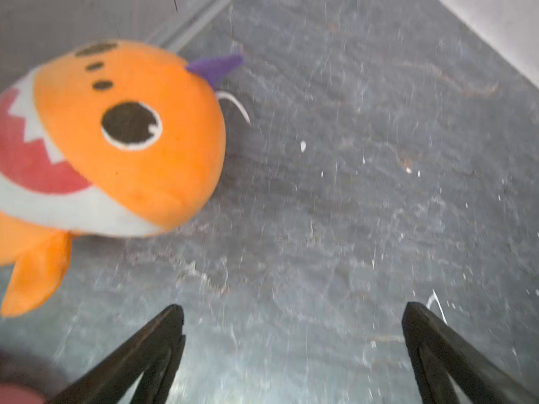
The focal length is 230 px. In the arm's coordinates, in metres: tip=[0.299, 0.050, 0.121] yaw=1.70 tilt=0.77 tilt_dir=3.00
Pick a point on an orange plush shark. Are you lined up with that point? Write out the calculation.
Orange plush shark: at (111, 140)
Where the gripper would land if lowered straight down: (263, 289)
Gap right in the image ~ -0.083 m
Gap up in the image ~ 0.073 m
Image right, in the arm's axes = (cos(yaw), sin(yaw)) = (cos(1.70), sin(1.70)) = (-0.129, 0.992)
Image up, in the arm's axes = (-sin(yaw), cos(yaw)) = (-0.992, -0.129)
Move = gap right * image right + gap up * image up = -0.083 * (-0.129, 0.992) + 0.073 * (-0.992, -0.129) = (-0.062, -0.092) m
Target = tip + move = (0.299, 0.050) + (-0.062, -0.092) = (0.237, -0.042) m
Length of the move = sqrt((-0.062)**2 + (-0.092)**2) = 0.111 m
Lined up (within 0.02 m)? 0.111 >= 0.02, so no
